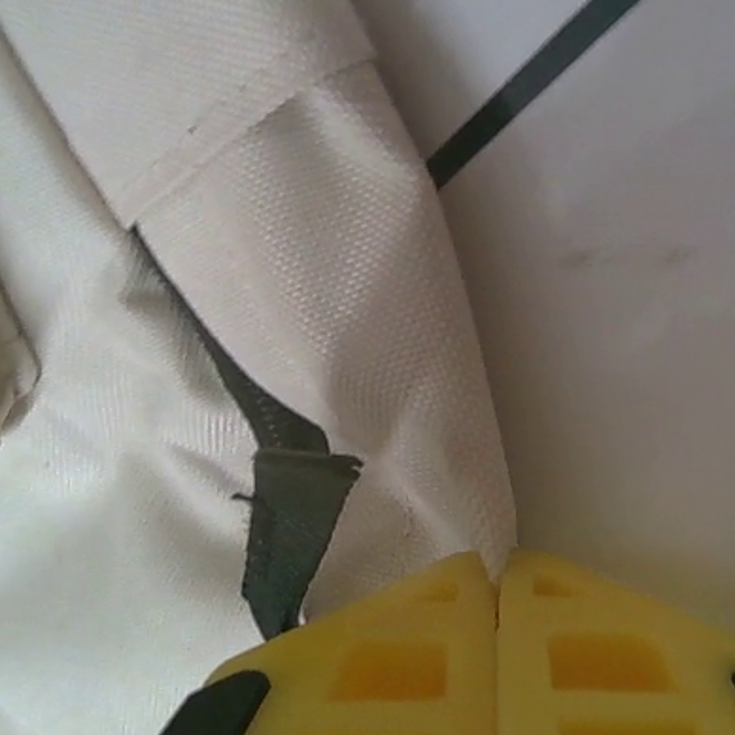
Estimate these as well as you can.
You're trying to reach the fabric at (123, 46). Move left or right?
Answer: left
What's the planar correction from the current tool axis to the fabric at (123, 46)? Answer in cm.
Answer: left 4.8 cm / up 6.1 cm
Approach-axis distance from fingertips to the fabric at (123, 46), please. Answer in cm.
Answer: 3.3 cm
